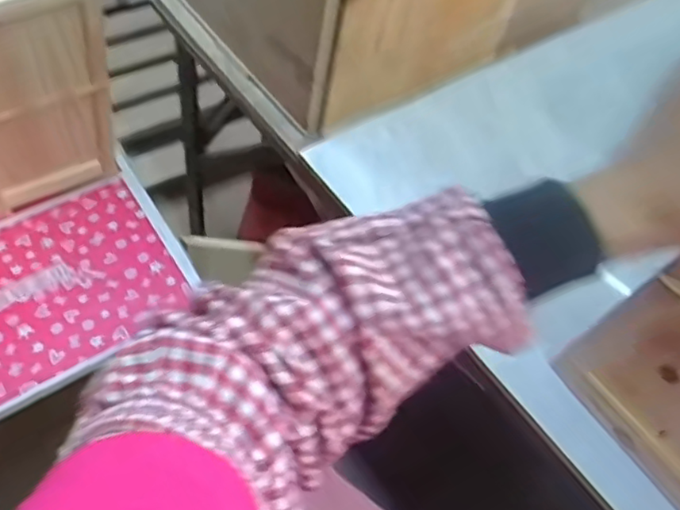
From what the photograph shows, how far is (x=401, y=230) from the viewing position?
1.042 ft

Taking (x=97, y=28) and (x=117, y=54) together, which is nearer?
(x=97, y=28)

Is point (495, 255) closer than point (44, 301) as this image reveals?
Yes

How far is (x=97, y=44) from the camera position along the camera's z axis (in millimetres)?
755

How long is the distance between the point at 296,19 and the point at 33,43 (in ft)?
1.11

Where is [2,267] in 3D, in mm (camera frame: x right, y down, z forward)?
(-493, 21, 862)

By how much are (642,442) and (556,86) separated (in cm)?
47.8

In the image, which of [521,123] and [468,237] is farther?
[521,123]

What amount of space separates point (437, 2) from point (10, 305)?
68.6 cm

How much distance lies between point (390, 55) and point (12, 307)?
2.008 ft

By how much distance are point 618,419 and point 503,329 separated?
1.081 ft

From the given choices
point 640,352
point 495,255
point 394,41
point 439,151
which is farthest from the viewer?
point 439,151

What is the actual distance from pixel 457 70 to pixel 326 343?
23.29 inches

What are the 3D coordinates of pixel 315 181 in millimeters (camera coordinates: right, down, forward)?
(-29, -85, 709)

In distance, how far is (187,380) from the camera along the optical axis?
263mm

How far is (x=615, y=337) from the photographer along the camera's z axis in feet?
1.77

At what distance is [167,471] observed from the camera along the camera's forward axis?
0.705 ft

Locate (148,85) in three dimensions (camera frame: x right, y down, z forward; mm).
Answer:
(-464, -412, 1434)

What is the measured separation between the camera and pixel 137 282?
0.89 metres

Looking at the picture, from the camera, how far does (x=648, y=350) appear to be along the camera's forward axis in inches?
20.46

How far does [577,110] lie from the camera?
0.83 metres

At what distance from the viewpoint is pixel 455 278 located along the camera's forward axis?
0.29 metres

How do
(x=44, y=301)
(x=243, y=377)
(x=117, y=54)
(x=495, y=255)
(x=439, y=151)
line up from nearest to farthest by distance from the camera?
(x=243, y=377) → (x=495, y=255) → (x=439, y=151) → (x=44, y=301) → (x=117, y=54)
